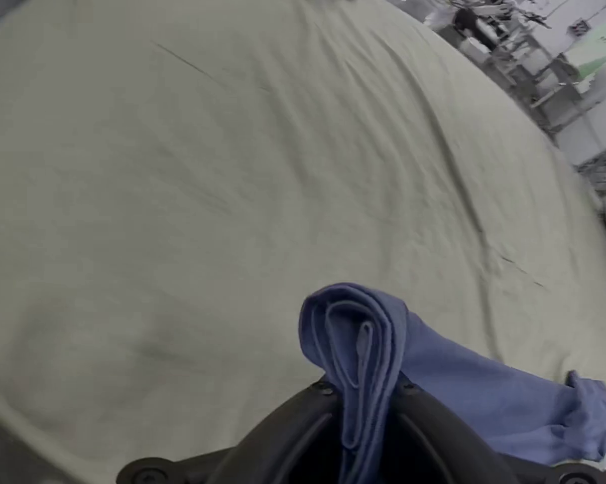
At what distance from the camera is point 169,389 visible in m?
0.156

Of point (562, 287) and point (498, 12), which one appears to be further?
point (498, 12)

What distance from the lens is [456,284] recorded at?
0.872ft

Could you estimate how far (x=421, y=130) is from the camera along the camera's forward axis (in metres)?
0.360

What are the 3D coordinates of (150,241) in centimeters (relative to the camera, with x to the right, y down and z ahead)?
(-11.0, -0.1, 18.9)

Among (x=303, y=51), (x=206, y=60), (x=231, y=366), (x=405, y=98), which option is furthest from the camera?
(x=405, y=98)

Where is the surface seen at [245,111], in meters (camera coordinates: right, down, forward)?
(-0.061, -0.127, 0.262)

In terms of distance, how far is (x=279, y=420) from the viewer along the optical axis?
7.4cm

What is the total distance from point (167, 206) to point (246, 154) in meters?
0.082

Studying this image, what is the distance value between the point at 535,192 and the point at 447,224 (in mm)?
369

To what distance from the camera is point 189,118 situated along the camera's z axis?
0.238m

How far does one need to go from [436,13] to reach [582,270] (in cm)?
413.4

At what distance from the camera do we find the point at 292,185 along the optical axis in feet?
0.808

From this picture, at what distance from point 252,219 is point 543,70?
505.3 cm

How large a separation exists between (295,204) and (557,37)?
6.130m

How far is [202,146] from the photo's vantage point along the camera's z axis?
232 millimetres

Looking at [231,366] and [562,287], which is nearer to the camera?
[231,366]

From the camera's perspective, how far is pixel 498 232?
1.094 ft

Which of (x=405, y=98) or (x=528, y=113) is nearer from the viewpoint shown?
(x=405, y=98)

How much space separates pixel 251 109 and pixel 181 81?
0.083 meters

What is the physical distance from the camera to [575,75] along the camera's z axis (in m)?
1.939

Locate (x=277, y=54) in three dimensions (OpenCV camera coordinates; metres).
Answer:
(-0.043, -0.237, 0.317)

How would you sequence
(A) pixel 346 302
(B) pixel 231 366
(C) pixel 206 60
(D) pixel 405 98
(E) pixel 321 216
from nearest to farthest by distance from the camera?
(A) pixel 346 302
(B) pixel 231 366
(E) pixel 321 216
(C) pixel 206 60
(D) pixel 405 98
